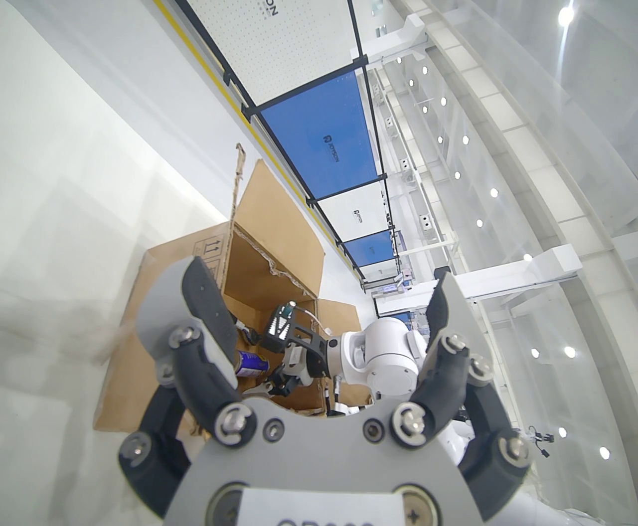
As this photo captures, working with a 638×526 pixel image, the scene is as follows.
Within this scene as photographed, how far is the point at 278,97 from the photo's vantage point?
2.12 m

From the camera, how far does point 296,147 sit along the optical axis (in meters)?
2.63

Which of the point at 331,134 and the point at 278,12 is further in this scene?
the point at 331,134

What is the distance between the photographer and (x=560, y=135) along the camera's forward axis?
4.11m

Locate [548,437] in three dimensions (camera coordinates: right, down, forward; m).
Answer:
(1.483, 1.167, 1.432)

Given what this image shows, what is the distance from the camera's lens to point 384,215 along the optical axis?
3.92 meters

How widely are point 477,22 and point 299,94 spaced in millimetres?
5713

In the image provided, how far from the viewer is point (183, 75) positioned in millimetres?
1445

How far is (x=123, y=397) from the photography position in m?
0.25

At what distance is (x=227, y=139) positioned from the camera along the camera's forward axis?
179.2 cm

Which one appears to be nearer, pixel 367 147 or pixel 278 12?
pixel 278 12

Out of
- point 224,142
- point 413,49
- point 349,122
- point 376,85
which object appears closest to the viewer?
point 224,142

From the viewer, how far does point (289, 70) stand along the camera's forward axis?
1.93 meters

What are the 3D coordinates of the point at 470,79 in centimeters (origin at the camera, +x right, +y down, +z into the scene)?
(322.6, -411.9, 505.0)

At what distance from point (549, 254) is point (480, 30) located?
16.514 ft

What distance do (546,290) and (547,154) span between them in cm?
291.0

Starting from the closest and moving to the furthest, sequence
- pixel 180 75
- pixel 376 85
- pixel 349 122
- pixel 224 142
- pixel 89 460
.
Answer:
pixel 89 460 → pixel 180 75 → pixel 224 142 → pixel 349 122 → pixel 376 85

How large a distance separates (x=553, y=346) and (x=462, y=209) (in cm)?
392.5

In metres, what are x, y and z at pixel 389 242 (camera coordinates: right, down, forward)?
(1.249, -0.408, 4.697)

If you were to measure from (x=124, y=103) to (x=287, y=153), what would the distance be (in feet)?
5.95

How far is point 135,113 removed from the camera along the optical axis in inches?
41.93

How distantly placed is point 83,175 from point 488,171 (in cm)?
693.7

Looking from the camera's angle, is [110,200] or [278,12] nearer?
[110,200]
